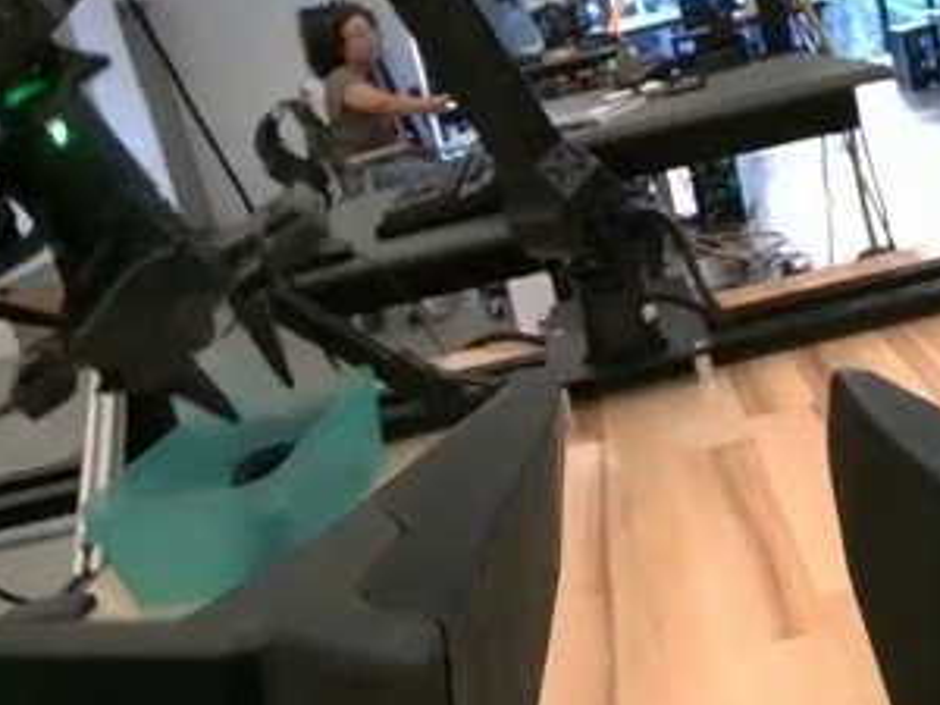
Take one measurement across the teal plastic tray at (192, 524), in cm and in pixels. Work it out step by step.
Actual size ≈ 19.1 cm
Edge pixels: (111, 565), (373, 394)
Apparent size = √((373 - 111)² + (565 - 394)²) = 313 px
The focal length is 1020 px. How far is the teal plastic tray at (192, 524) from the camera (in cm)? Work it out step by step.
Depth = focal length × actual size / apparent size = 1020 × 19.1 / 313 = 62.2 cm
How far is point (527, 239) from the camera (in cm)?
74.4
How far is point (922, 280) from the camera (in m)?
0.798
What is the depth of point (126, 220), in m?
0.504
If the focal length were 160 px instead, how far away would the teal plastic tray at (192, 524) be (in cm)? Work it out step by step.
Depth = focal length × actual size / apparent size = 160 × 19.1 / 313 = 9.8 cm
